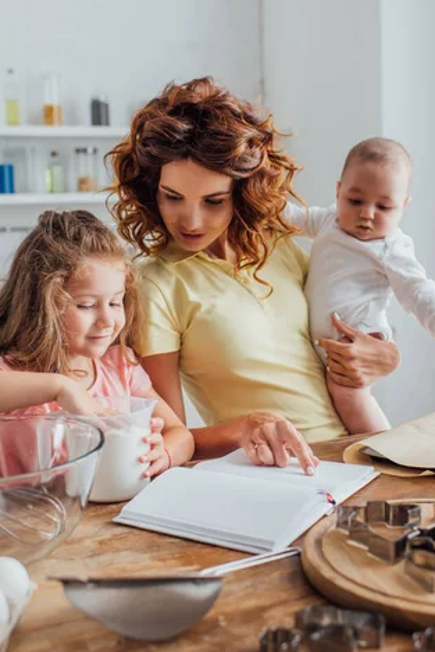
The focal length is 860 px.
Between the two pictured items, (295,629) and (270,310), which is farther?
(270,310)

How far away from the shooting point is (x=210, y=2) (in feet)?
13.8

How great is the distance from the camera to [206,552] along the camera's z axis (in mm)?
1089

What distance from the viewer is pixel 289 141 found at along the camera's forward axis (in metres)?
4.21

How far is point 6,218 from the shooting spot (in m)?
3.94

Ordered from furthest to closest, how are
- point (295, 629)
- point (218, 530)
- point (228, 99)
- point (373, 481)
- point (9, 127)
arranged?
point (9, 127)
point (228, 99)
point (373, 481)
point (218, 530)
point (295, 629)

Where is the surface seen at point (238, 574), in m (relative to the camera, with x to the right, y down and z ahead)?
(0.02, 0.29, 1.01)

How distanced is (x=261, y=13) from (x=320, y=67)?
0.66 metres

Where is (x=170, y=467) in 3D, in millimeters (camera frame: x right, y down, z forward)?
(-78, 235, 1441)

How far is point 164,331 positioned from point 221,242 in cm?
26

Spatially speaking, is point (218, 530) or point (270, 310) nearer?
point (218, 530)

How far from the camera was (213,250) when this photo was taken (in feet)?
6.34

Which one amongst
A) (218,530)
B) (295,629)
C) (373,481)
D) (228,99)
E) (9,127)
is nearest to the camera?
(295,629)

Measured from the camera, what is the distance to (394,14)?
3402 mm

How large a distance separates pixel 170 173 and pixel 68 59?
253 cm

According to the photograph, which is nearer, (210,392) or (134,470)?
(134,470)

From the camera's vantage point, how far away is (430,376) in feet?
12.0

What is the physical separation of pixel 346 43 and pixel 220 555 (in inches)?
118

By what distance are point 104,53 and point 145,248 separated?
2.47 m

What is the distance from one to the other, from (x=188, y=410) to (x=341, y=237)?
2.19 m

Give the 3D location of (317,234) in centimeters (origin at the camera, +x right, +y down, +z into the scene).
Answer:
(25, -22, 211)

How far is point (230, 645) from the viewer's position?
848 millimetres

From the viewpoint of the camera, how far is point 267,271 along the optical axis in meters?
1.96
